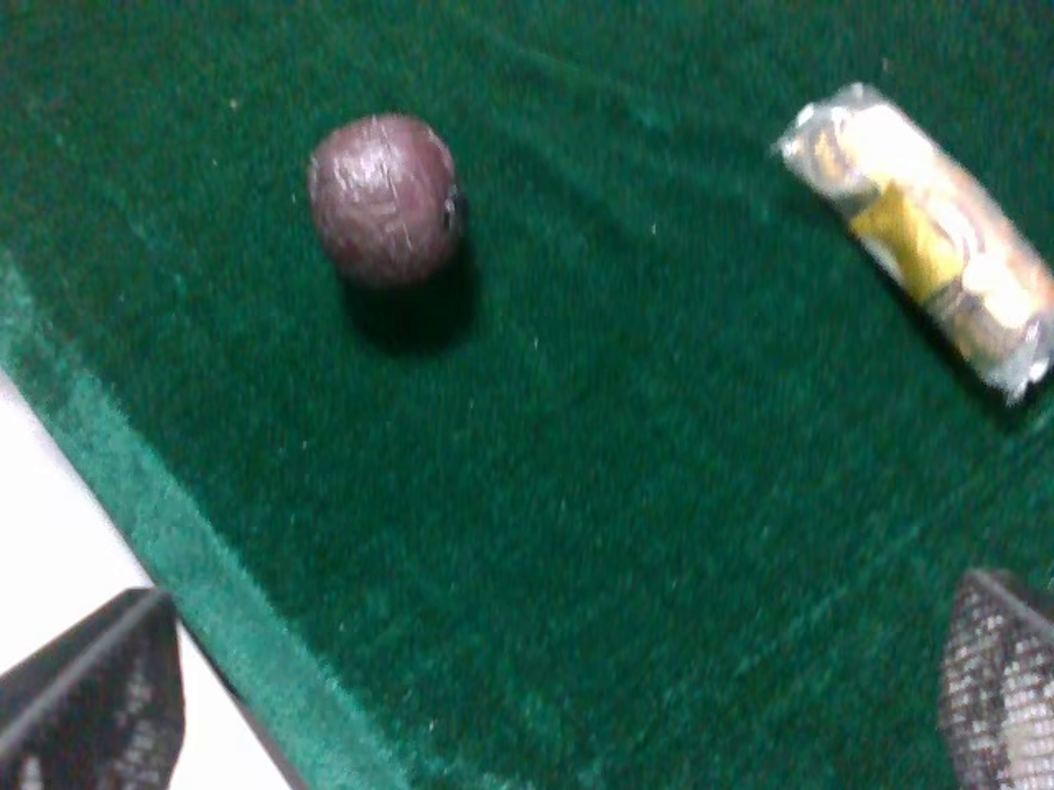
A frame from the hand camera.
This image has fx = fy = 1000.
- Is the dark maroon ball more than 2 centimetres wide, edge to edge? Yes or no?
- Yes.
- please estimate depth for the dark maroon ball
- 33 centimetres or so.
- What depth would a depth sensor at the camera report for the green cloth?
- 36 centimetres from the camera.
